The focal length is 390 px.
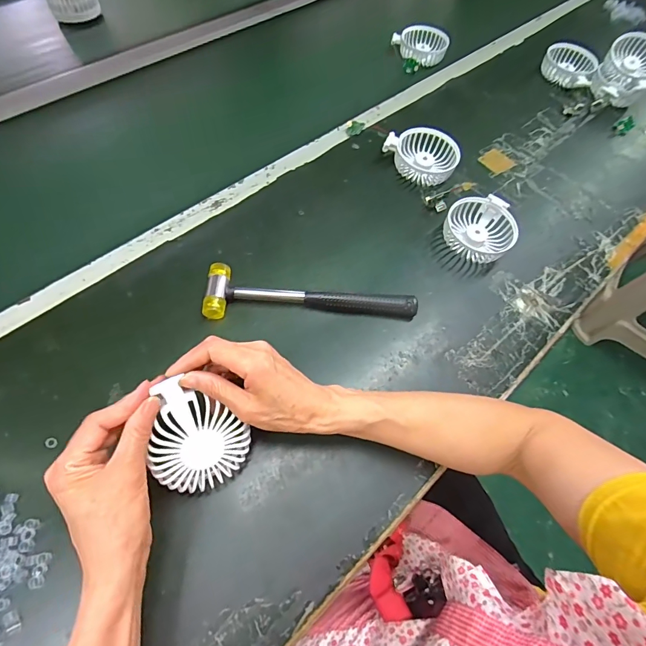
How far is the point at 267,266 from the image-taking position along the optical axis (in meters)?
0.477

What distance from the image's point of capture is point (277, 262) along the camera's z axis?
0.481 meters

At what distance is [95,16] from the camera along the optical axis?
2.459 feet

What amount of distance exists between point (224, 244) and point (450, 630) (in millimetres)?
434

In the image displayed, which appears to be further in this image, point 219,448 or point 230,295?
point 230,295

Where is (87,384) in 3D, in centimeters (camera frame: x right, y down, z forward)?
(-23.7, 6.2, 39.2)

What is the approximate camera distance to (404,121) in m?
0.610

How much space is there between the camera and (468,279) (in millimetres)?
500

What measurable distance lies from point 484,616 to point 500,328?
29.3 cm

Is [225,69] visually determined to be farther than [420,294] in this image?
Yes

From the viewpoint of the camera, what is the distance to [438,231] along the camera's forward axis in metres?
0.523

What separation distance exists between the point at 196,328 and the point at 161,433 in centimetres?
14.5

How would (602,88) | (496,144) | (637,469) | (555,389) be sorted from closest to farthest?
(637,469) → (496,144) → (602,88) → (555,389)

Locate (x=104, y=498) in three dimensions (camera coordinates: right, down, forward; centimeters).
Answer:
(-14.9, 12.0, 26.7)

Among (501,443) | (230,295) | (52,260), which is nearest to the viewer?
(501,443)

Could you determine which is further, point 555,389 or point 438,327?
point 555,389

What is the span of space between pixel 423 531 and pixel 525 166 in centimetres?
55.0

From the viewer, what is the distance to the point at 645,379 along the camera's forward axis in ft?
3.786

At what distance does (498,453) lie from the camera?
339 millimetres

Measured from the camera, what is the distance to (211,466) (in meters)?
0.329

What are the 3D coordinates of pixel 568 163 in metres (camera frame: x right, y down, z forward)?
(0.381, -0.248, 0.607)

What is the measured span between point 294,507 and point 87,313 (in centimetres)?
29.7

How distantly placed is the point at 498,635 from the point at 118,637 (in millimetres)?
246
